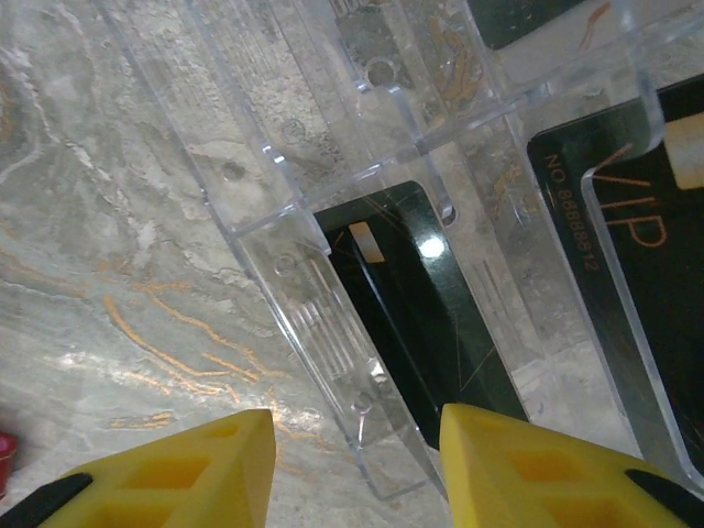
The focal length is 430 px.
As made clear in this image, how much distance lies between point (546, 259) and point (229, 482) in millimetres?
137

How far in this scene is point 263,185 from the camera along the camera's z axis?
0.483ft

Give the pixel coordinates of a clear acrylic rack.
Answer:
[330, 286]

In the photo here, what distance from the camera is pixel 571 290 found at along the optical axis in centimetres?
16.4

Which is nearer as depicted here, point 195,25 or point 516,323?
point 195,25

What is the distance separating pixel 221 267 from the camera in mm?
152

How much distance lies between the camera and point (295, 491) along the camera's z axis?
0.568 feet

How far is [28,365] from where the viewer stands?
0.15 metres

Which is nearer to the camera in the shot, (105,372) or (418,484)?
(105,372)

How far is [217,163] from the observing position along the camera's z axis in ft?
0.47

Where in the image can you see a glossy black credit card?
(424,319)

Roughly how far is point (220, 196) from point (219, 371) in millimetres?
65

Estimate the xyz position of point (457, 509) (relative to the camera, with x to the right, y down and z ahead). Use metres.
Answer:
(0.020, 0.048, 0.084)

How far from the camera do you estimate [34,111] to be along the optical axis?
0.14 meters

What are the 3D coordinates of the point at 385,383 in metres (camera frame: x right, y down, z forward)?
(0.012, 0.046, 0.167)

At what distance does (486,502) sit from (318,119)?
0.396 ft

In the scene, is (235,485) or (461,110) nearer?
(235,485)

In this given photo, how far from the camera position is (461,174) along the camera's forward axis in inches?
5.98

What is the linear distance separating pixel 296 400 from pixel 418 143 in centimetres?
10.6
